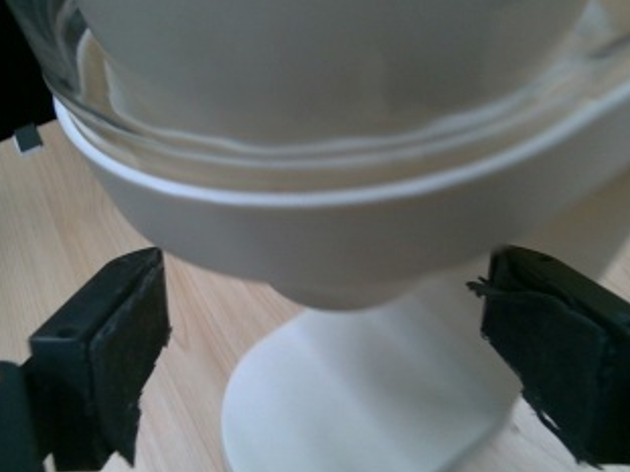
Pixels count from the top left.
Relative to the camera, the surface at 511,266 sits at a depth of 9.2cm.
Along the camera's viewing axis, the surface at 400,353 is 22.2cm out.
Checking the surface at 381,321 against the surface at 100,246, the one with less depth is the surface at 381,321.
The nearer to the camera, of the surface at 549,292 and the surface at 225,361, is the surface at 549,292.
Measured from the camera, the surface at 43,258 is 30.5cm away.
